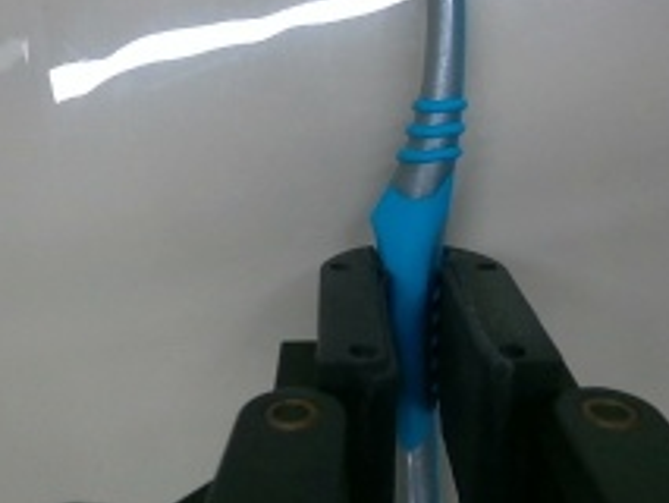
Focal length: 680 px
The surface at x=152, y=341: more than 0.2 m from the lens or not? Nope.
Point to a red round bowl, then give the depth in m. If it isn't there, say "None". None
I want to know how far the surface at x=180, y=105 is from the surface at x=117, y=249. In m, please. Approx. 0.028 m.
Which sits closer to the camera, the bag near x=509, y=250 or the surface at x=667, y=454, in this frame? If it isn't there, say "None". None
